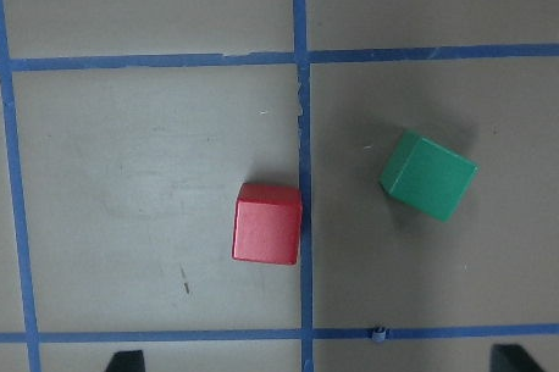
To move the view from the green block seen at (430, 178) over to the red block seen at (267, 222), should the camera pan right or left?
Left

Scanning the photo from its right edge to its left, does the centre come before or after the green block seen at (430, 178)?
After

